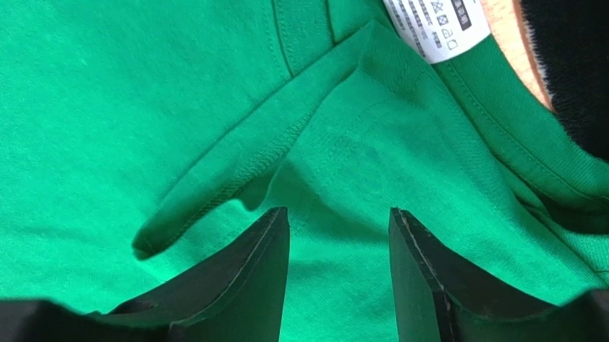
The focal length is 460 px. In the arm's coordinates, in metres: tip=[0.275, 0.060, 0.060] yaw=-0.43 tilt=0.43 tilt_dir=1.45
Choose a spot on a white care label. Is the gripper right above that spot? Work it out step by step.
White care label: at (431, 3)
Going straight down, the gripper lands at: (351, 165)
Gap right in the picture: about 0.027 m
Gap up in the picture: about 0.062 m
Picture right, in the arm's axes = (cos(yaw), sin(yaw)) = (cos(-0.43), sin(-0.43)) = (0.909, -0.417)
Picture up, in the arm's axes = (-sin(yaw), cos(yaw)) = (0.417, 0.909)
Move = gap right * picture right + gap up * picture up = 0.027 * (0.909, -0.417) + 0.062 * (0.417, 0.909) = (0.050, 0.045) m
New position = tip + move = (0.275, 0.060) + (0.050, 0.045) = (0.325, 0.105) m
Length of the move = sqrt(0.050^2 + 0.045^2) = 0.067 m
Lined up (within 0.02 m)? 0.067 >= 0.02, so no
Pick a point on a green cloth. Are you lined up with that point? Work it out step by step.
Green cloth: at (159, 79)
Going straight down, the gripper lands at: (351, 165)
Gap right in the picture: about -0.079 m
Gap up in the picture: about 0.031 m
Picture right, in the arm's axes = (cos(yaw), sin(yaw)) = (cos(-0.43), sin(-0.43)) = (0.909, -0.417)
Picture up, in the arm's axes = (-sin(yaw), cos(yaw)) = (0.417, 0.909)
Move = gap right * picture right + gap up * picture up = -0.079 * (0.909, -0.417) + 0.031 * (0.417, 0.909) = (-0.059, 0.061) m
New position = tip + move = (0.275, 0.060) + (-0.059, 0.061) = (0.216, 0.121) m
Length of the move = sqrt((-0.059)^2 + 0.061^2) = 0.085 m
Lined up (within 0.02 m)? 0.085 >= 0.02, so no
